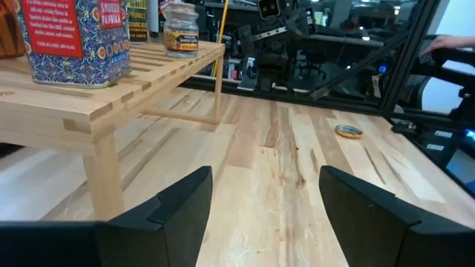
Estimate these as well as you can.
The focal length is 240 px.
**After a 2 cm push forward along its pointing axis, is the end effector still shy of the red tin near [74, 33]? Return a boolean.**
true

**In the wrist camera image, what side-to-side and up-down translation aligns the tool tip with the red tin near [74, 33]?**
10.8 cm left and 6.5 cm up

